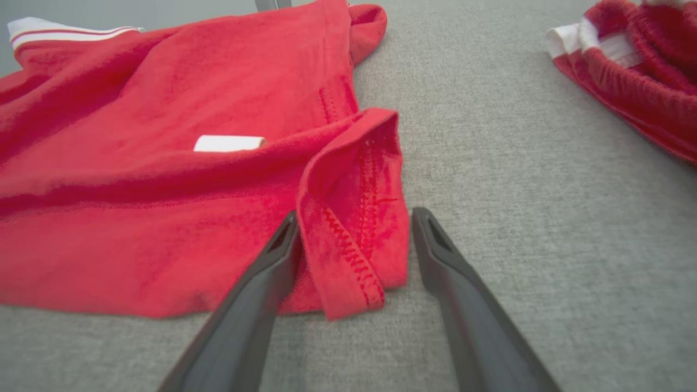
Input: Depth-wise, the spot at (473, 203) or the spot at (263, 353): which comes first?
Output: the spot at (263, 353)
Input: Depth to the spot at (308, 295), please. (Unit: inches)
Output: about 3.5 inches
Input: what's the real distance the spot at (97, 69) to the spot at (572, 153)
(Unit: inches)
Output: about 10.6 inches
Input: Could you work out the distance between the spot at (308, 295) and the spot at (263, 353) (inches)?
Output: about 0.9 inches
Input: What depth does the camera see the spot at (572, 153) at (inches)?
Output: about 4.5 inches
Input: Camera distance of the spot at (151, 179) (inches)?
Output: about 4.2 inches
